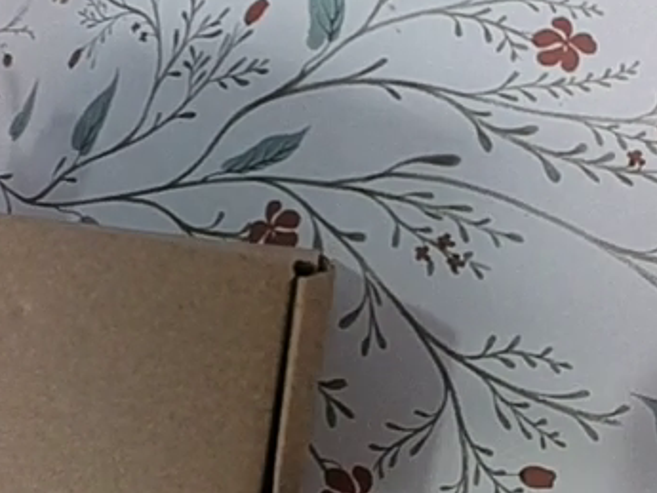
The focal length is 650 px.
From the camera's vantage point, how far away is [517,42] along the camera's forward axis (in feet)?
0.48

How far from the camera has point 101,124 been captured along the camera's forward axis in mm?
212

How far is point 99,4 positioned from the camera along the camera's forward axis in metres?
0.22

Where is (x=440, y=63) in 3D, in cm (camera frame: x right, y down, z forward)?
(2.8, -4.5, 15.6)

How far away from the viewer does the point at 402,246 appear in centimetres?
15.7

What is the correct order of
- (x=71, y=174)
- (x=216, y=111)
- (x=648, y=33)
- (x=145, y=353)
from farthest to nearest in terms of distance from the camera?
(x=71, y=174), (x=216, y=111), (x=648, y=33), (x=145, y=353)

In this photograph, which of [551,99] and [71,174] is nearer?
[551,99]

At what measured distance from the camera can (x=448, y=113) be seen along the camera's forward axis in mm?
154

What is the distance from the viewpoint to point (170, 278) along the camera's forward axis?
10.1 centimetres

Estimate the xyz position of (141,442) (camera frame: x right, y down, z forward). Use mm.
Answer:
(-31, 33, 102)

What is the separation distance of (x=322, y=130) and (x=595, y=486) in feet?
0.36

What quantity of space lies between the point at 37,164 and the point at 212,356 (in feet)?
0.54

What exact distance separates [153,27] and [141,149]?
43mm

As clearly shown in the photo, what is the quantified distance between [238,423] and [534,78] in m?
0.10

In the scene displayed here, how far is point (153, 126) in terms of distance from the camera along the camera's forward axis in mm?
200

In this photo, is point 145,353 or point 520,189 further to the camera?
point 520,189

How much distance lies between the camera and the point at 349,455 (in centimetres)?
15.8

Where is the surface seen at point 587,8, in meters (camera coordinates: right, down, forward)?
(0.061, -0.057, 0.139)

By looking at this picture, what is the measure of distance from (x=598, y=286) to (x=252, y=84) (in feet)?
0.36

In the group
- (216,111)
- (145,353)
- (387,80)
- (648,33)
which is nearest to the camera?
(145,353)

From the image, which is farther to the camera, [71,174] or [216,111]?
[71,174]

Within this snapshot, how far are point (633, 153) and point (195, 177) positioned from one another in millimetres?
121

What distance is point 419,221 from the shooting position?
155mm
